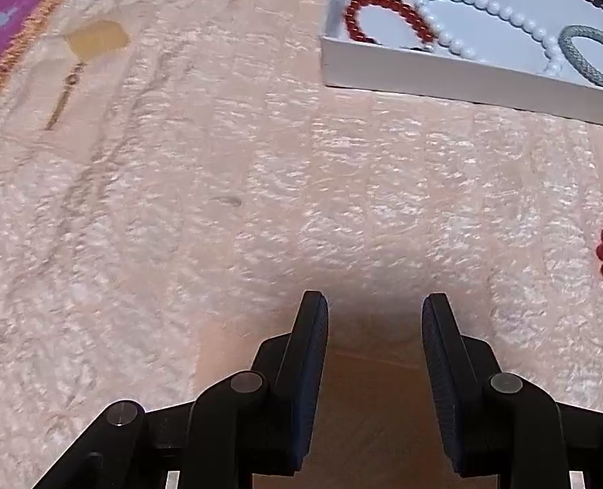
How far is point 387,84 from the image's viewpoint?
0.662ft

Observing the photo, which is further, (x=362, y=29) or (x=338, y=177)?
(x=362, y=29)

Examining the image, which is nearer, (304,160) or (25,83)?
(304,160)

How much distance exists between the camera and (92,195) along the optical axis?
0.20 metres

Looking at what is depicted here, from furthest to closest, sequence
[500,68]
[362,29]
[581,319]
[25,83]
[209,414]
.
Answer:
[25,83] → [362,29] → [500,68] → [581,319] → [209,414]

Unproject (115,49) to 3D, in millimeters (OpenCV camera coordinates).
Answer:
(-136, -130, 248)

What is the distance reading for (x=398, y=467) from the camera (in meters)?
0.14

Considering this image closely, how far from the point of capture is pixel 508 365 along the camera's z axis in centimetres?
14.7

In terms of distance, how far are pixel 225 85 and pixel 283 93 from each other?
0.115 feet

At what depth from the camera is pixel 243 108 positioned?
8.28 inches

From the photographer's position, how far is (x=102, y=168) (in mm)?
206

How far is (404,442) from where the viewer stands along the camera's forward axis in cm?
14.1

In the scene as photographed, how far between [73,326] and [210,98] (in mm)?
138

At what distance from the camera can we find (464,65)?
0.18 m

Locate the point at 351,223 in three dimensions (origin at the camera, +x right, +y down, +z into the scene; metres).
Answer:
(0.022, -0.009, 0.179)

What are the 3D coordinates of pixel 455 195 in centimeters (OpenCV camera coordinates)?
(7.0, -2.2, 17.9)

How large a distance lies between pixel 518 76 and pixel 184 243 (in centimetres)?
18.0

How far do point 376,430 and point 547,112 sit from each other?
18.5cm

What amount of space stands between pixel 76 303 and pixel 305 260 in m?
0.11

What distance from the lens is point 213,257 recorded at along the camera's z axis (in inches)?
7.05

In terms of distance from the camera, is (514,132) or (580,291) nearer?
(580,291)

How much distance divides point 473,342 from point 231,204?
0.418 feet

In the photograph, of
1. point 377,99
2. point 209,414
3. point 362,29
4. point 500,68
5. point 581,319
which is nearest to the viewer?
point 209,414
